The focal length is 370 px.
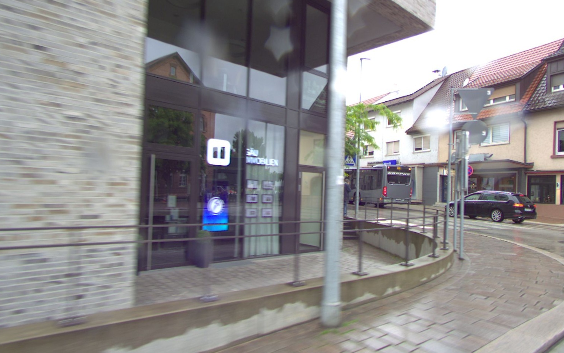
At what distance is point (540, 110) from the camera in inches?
867

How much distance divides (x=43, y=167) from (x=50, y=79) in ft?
2.97

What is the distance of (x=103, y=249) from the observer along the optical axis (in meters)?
10.1

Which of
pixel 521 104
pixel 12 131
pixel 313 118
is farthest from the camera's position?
pixel 521 104

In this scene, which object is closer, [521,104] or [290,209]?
[290,209]

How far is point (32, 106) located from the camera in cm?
394

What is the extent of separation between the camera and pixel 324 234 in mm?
11317

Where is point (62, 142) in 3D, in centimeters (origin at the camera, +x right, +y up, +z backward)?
(-241, 36, -408)

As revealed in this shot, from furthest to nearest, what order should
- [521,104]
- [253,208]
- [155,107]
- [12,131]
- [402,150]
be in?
[402,150] → [521,104] → [253,208] → [155,107] → [12,131]

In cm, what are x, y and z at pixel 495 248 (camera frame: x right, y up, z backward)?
(473, -154, -806)

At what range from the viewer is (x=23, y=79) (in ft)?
12.7

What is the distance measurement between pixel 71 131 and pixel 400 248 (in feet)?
30.9

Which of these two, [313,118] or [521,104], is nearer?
[313,118]

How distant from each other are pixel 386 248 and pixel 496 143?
57.9 ft

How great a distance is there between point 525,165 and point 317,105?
1719 centimetres

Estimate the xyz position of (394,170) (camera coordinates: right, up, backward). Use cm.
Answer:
(796, 42, -2582)

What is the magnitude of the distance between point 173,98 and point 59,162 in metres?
4.43

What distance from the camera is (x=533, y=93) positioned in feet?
76.2

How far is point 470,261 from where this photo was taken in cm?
2234

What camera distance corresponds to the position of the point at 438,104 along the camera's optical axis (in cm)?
3090

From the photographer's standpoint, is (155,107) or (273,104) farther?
(273,104)

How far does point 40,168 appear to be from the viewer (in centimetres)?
394

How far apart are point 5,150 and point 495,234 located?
1254cm
